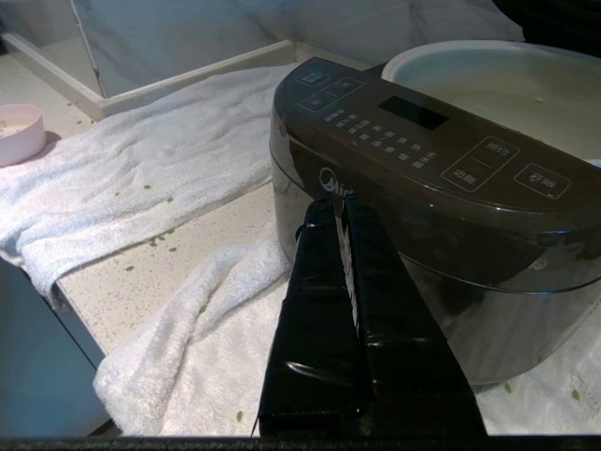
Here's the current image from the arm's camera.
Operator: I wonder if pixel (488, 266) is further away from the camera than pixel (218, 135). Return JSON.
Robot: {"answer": false}
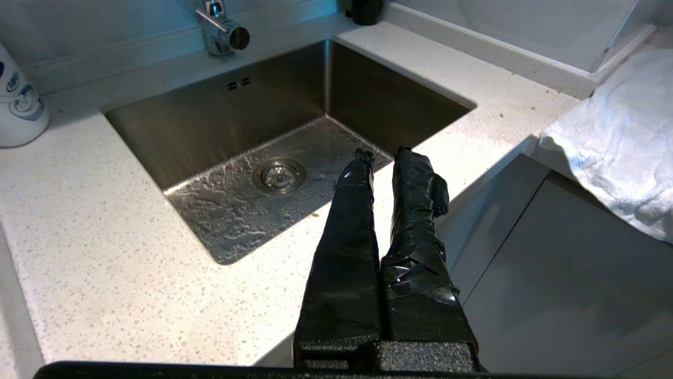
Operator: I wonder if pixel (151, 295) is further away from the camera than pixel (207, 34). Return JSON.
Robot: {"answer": false}
